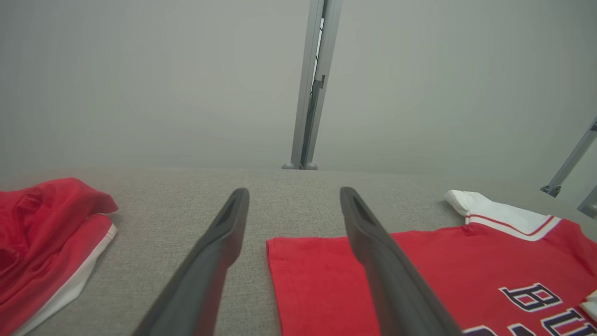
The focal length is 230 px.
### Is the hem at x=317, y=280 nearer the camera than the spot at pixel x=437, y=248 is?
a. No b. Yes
b

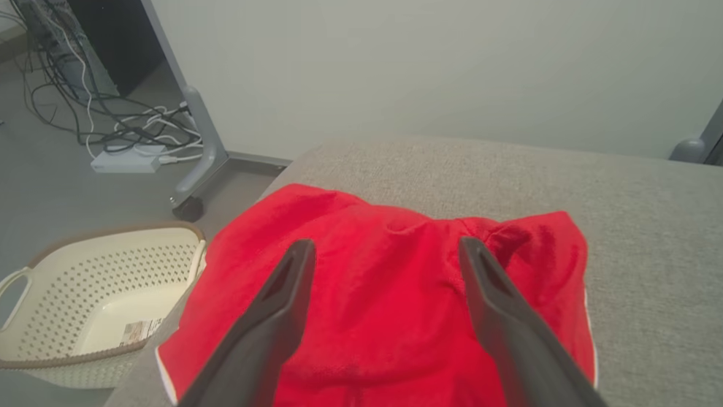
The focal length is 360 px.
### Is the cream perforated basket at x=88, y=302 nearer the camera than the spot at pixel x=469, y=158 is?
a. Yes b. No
b

